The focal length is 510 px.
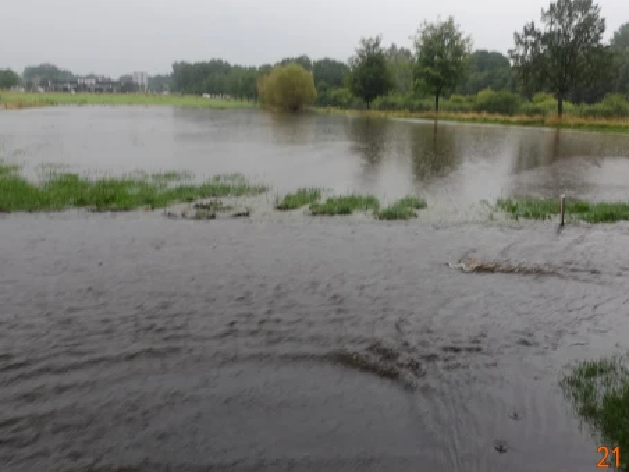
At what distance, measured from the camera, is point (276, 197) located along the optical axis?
13.8 m

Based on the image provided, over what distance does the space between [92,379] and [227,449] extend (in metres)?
1.84

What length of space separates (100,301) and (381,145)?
2318 centimetres

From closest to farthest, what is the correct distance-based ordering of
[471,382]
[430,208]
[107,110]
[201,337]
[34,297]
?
[471,382] < [201,337] < [34,297] < [430,208] < [107,110]

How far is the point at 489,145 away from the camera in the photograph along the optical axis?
29145 millimetres

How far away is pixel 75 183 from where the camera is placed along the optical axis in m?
14.5

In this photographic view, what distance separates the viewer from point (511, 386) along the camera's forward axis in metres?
4.94

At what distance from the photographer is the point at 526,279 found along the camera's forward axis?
789 cm

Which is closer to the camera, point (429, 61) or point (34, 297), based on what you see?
point (34, 297)

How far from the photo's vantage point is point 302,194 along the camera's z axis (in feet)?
45.1

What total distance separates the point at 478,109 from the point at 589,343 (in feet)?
197

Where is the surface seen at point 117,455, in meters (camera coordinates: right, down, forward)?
(-1.52, 1.70, 4.13)

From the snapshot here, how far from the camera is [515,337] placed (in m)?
5.95

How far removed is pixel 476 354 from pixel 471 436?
1.44 meters

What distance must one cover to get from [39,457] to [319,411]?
2235 millimetres

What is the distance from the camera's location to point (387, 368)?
17.5 feet

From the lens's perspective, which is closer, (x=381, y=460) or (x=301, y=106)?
(x=381, y=460)

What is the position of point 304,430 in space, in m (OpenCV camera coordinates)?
(-0.08, 1.63, 4.39)

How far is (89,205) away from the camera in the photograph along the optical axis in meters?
12.5

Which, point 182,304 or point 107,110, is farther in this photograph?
point 107,110

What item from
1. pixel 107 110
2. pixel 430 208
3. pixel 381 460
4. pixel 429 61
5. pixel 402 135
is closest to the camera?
pixel 381 460

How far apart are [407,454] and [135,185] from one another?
12447 millimetres

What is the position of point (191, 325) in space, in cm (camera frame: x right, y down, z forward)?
(-149, 107, 636)
